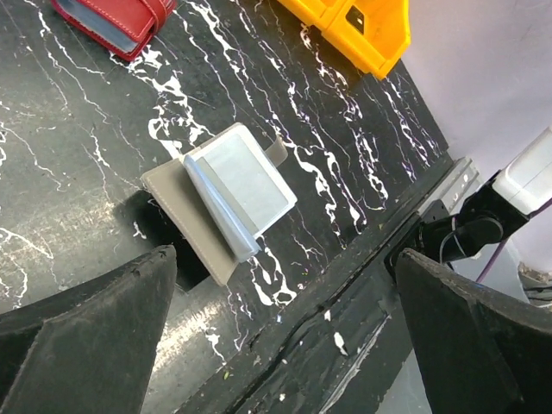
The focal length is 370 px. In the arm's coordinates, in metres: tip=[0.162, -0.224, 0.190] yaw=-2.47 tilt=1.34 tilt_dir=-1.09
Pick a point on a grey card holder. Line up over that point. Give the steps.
Grey card holder: at (166, 180)
Spot straight below the gripper: (136, 308)
Error right in the image ≈ -0.001 m
Error up in the image ≈ 0.097 m
Image right, in the arm's axes = (cos(yaw), sin(yaw)) = (cos(-2.47), sin(-2.47)) = (-0.783, -0.622)
Image up, in the arm's axes = (-sin(yaw), cos(yaw)) = (0.622, -0.783)
Move = error right × image right + error up × image up = -0.001 × (-0.783, -0.622) + 0.097 × (0.622, -0.783) = (0.061, -0.075) m
Goal = tip + move = (0.162, -0.224) + (0.061, -0.075) = (0.223, -0.299) m
Length of the move = √(0.061² + (-0.075)²) = 0.097 m
Lined up before the move (within 0.02 m)? 0.097 ≥ 0.02, so no
